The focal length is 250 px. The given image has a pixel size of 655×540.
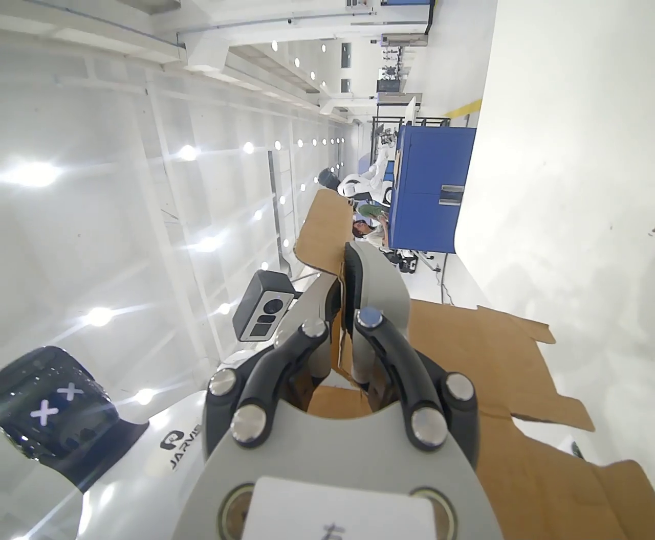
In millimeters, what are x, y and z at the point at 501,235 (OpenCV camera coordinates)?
(292, -38, 413)

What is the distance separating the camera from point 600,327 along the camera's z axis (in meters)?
0.215

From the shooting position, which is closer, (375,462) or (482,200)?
(375,462)

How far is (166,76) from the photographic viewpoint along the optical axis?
3.449 m

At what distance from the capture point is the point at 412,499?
0.148 feet

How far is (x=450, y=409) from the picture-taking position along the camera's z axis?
0.063 meters

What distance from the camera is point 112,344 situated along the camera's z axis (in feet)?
10.088

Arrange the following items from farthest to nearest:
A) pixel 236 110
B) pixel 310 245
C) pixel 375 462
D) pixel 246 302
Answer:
pixel 236 110 → pixel 246 302 → pixel 310 245 → pixel 375 462

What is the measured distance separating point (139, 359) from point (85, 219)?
202.8 centimetres

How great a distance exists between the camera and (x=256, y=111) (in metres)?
5.291

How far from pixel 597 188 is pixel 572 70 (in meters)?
0.158

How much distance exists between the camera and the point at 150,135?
3.437 m

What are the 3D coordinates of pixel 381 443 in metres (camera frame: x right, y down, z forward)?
(0.012, 0.043, 0.056)

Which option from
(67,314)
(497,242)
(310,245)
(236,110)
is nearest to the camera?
(310,245)

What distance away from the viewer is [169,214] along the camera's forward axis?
3.802 meters

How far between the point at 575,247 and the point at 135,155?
448.4 cm

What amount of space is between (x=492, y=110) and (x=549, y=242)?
0.341 meters

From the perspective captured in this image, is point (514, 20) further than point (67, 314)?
No

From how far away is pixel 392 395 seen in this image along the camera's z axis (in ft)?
0.237

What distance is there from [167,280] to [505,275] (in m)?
4.441

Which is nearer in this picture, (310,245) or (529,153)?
(310,245)

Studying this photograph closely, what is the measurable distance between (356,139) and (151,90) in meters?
5.002

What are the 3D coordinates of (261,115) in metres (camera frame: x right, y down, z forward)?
(-1.552, -3.234, 5.471)
